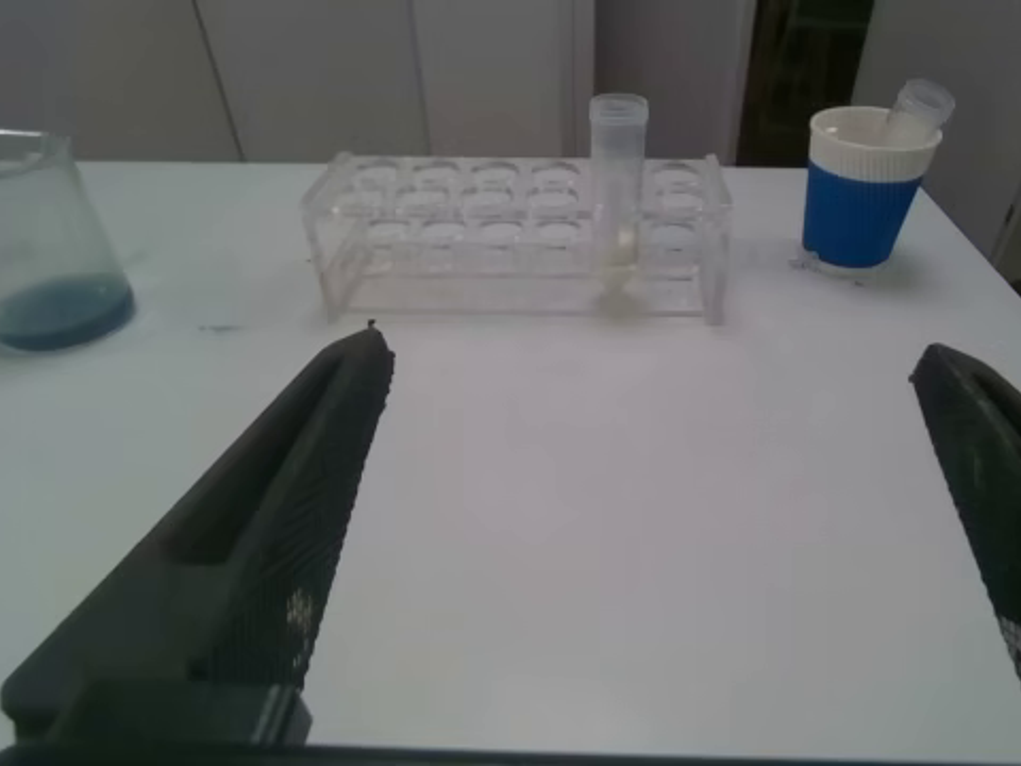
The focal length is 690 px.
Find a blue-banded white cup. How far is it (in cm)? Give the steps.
Pixel: (866, 173)
Endpoints: (866, 269), (877, 110)
Apparent size = sqrt((877 - 866)**2 + (269 - 110)**2) = 159 px
True size ~ 10.2 cm
Distance from the camera = focal length * true size / apparent size = 690 * 10.2 / 159 = 44.3 cm
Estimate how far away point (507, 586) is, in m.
0.272
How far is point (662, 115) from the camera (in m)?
1.232
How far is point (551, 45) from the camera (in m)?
1.020
